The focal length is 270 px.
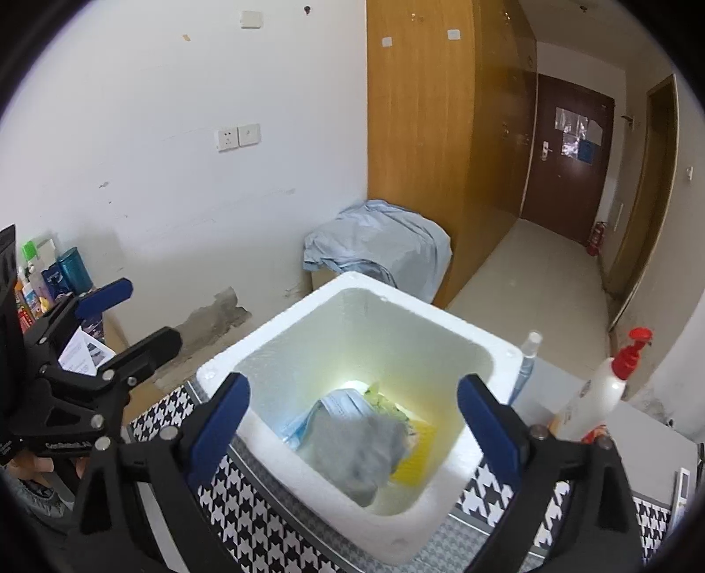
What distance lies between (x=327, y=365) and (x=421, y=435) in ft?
0.398

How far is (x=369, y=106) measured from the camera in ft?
3.859

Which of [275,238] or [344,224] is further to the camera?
[344,224]

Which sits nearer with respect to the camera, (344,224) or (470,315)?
(344,224)

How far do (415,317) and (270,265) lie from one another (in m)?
1.103

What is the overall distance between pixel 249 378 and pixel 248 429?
5.6 centimetres

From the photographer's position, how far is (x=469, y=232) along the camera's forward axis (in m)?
1.399

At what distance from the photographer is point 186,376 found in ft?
3.463

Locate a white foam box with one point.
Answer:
(308, 445)

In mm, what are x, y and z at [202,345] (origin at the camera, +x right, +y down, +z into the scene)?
(-688, 210, 1087)

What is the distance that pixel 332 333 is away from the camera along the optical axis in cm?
24.9

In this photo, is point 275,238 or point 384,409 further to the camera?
point 275,238

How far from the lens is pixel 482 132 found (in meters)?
1.014

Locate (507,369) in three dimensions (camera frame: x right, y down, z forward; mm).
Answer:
(109, 49, 163)

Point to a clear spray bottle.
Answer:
[526, 363]

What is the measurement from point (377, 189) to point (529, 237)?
212.2 cm

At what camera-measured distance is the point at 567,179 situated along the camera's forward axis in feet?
7.420

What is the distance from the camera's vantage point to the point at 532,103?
189.8 cm

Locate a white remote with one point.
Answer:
(682, 482)

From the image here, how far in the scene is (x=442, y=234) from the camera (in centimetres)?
123.3

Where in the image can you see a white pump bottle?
(604, 388)
